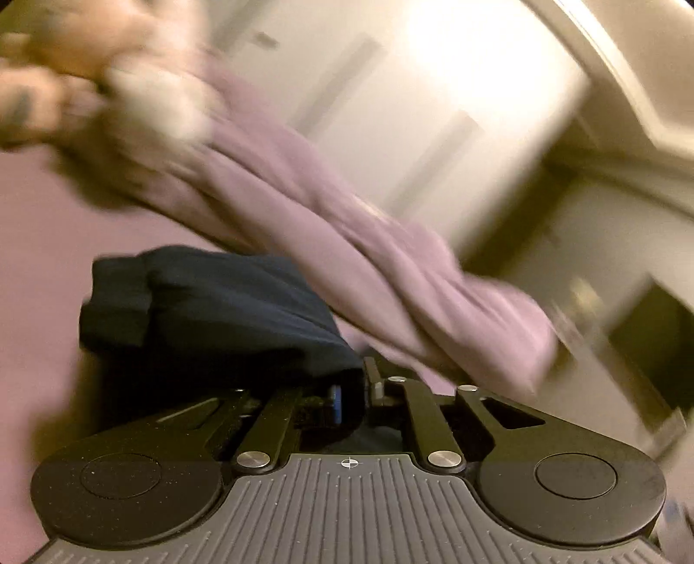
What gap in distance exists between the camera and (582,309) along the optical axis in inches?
69.92

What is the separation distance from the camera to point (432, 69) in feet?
5.326

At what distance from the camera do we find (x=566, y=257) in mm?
2391

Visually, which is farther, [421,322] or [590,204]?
[590,204]

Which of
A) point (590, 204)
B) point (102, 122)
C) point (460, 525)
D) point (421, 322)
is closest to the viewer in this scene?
point (460, 525)

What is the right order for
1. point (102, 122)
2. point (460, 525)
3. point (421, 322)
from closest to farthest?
point (460, 525)
point (102, 122)
point (421, 322)

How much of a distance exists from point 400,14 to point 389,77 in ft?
1.516

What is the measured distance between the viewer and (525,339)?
70.9 centimetres

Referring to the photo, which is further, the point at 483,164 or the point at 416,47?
the point at 483,164

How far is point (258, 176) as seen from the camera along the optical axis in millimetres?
557

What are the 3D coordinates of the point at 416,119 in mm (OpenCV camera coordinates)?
(419, -1035, 1785)

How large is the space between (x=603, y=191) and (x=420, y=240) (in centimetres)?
260.5

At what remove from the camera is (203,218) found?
51.4 centimetres

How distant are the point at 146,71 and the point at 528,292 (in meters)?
3.026

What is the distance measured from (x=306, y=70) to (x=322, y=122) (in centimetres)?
36.4

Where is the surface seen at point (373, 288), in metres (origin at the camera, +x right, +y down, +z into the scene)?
(0.048, 0.003, 0.623)

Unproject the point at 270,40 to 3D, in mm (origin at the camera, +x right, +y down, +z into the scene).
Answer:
(-477, -1500, 1509)

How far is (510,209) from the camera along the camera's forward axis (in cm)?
343.4

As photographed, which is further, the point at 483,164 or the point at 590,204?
the point at 590,204

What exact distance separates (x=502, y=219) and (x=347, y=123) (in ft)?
8.212

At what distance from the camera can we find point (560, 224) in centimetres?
264.0

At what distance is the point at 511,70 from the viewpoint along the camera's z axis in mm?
1588

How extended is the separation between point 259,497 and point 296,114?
80.72 inches
